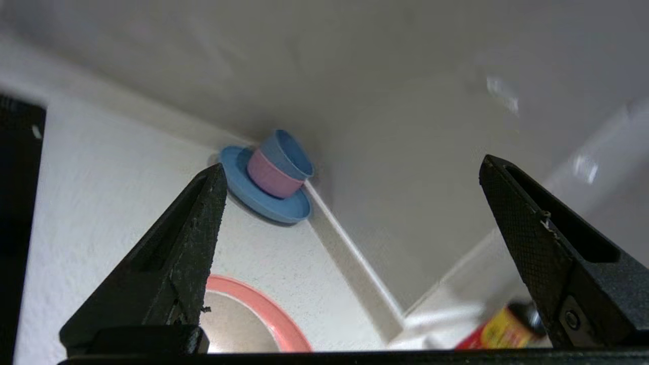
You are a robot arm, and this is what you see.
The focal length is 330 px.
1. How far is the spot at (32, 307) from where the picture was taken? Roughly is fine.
~22 centimeters
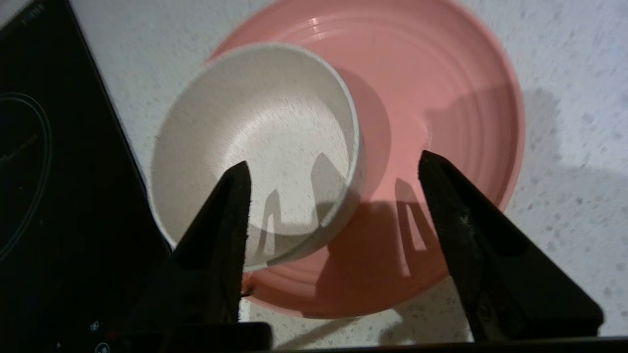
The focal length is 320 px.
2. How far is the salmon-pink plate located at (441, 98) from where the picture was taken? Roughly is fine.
~18 centimeters
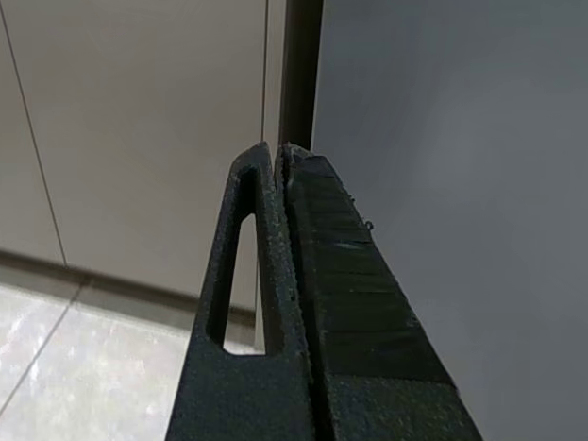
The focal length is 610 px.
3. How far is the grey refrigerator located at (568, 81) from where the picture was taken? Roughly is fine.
~49 centimeters
